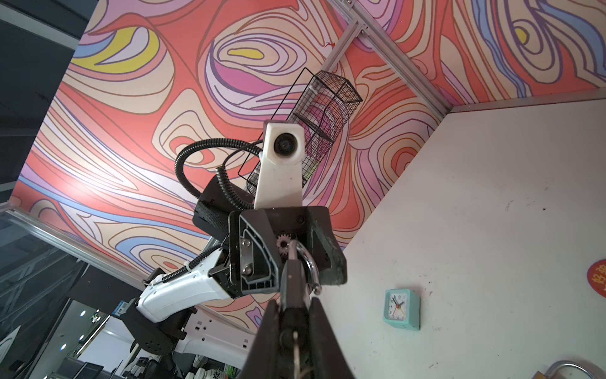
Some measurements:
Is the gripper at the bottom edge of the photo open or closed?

The gripper looks closed, with its fingers close together.

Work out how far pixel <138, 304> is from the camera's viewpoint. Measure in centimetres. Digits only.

36.8

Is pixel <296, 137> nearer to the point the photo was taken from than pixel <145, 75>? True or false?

true

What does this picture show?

A robot arm with a black and white gripper is seen over a white tabletop holding a small light-blue clock, with a colorful swirl-patterned backdrop and a black wire basket behind it.

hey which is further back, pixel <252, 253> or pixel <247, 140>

pixel <247, 140>

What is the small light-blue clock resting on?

The white tabletop

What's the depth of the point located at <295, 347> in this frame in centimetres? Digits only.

6.7

